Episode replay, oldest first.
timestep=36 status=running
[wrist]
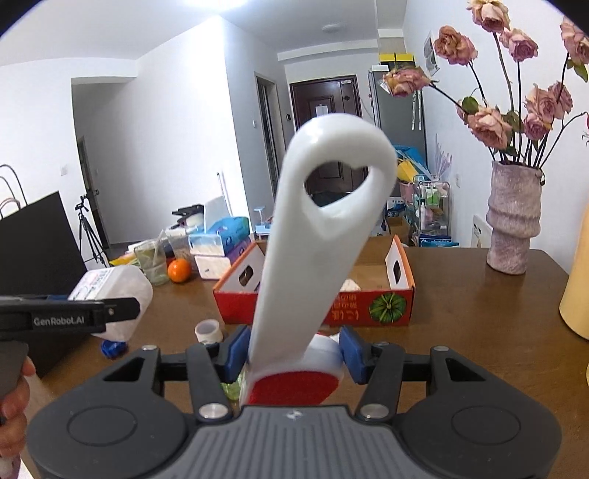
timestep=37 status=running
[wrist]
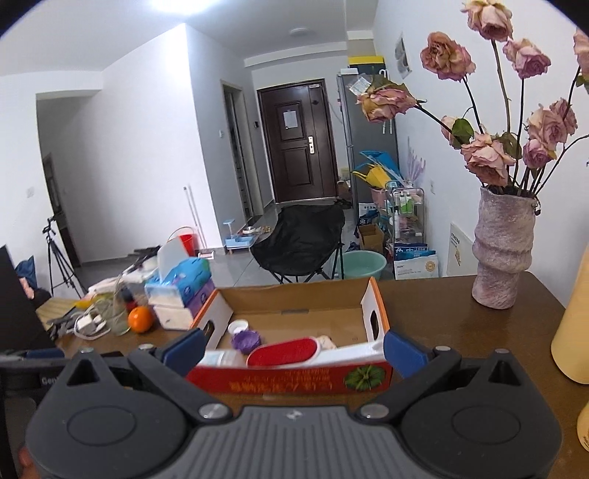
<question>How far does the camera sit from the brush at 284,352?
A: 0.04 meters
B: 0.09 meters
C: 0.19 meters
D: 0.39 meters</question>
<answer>D</answer>
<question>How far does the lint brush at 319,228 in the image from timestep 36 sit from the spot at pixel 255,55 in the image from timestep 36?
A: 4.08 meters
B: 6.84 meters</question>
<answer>A</answer>
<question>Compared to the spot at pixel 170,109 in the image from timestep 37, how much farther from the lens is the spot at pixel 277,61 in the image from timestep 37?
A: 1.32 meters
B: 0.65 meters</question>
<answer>A</answer>
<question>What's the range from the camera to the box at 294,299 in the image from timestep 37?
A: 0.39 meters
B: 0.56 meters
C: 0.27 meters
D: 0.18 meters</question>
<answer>B</answer>
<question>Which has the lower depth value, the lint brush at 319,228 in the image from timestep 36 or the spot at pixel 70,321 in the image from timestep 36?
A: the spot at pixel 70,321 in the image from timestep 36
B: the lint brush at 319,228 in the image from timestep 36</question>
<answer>B</answer>
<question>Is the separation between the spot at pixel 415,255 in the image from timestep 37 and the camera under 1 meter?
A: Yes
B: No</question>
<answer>B</answer>
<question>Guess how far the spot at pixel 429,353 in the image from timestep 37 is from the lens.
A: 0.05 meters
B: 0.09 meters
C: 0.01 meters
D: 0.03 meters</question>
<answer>B</answer>
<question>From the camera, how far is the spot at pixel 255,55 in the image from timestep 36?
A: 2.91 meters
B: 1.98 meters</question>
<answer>A</answer>
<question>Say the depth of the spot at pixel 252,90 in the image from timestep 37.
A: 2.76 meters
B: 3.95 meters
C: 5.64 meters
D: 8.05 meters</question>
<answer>B</answer>
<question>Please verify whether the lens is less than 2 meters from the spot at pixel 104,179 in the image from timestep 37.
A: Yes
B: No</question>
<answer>B</answer>
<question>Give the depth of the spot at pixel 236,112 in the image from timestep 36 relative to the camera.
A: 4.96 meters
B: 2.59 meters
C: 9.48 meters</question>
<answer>B</answer>
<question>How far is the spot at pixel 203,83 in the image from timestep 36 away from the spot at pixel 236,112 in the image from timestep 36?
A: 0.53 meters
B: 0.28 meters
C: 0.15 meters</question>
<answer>A</answer>
